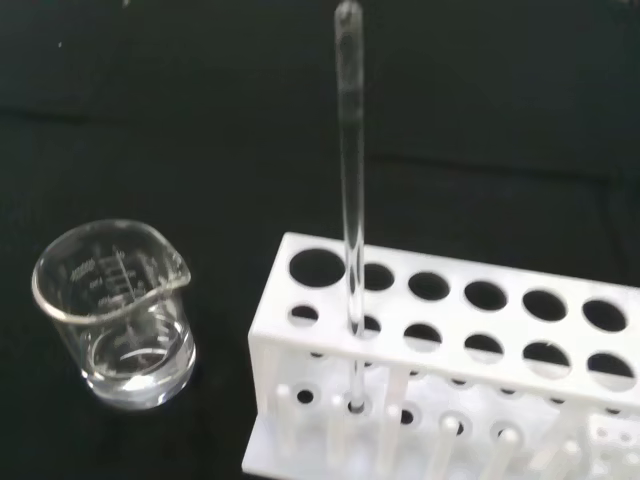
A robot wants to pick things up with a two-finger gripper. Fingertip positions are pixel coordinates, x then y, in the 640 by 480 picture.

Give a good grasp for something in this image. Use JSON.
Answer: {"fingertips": [[32, 333], [200, 270]]}

